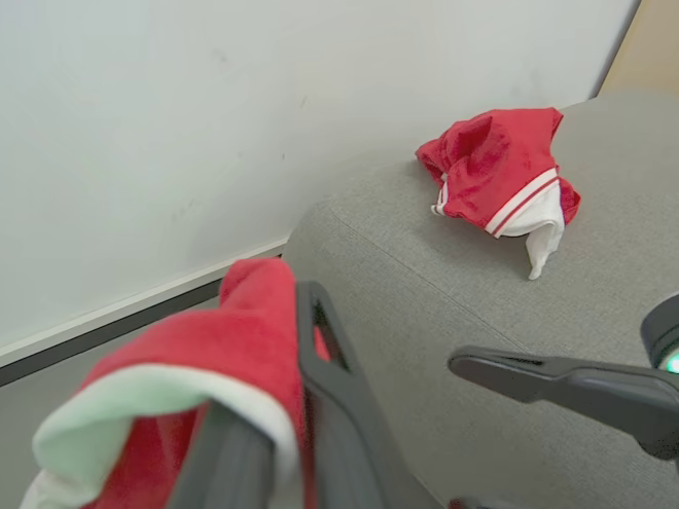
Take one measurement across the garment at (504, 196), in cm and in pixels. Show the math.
True size ≈ 13.6 cm
Edges: (433, 212), (568, 182)
Size in pixels = √((568 − 433)² + (212 − 182)²) = 138 px
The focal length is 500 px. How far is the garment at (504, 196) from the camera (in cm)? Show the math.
Depth = focal length × true size / size in pixels = 500 × 13.6 / 138 = 49.3 cm
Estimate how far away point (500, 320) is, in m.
0.48
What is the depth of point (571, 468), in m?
0.43
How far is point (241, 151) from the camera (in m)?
0.79
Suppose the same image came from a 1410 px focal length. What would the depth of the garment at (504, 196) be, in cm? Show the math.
Depth = focal length × true size / size in pixels = 1410 × 13.6 / 138 = 139.0 cm
